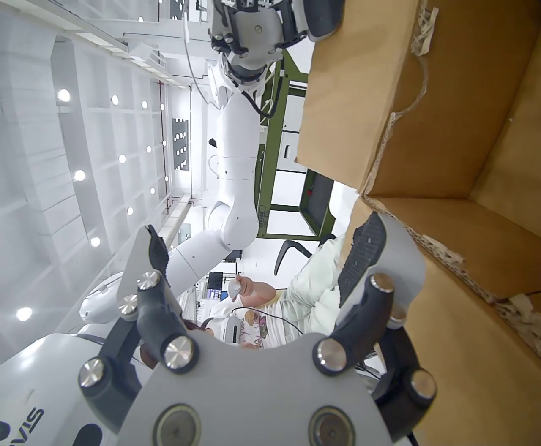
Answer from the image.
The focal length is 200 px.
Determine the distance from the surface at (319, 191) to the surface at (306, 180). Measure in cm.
Estimated: 13.6 centimeters.
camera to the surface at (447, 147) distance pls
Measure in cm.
I'd estimate 21.3 centimeters.
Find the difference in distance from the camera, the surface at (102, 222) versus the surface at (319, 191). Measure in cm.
Just about 396.4 centimeters.
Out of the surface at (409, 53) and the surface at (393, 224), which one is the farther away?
Probably the surface at (409, 53).
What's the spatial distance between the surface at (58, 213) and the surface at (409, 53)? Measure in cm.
Best guess: 584.3 centimeters.
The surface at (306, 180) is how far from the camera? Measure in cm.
Somewhere near 112.7 centimeters.
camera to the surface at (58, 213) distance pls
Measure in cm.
399.0 centimeters, roughly.
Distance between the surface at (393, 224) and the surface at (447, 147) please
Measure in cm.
Straight line: 21.6 centimeters.
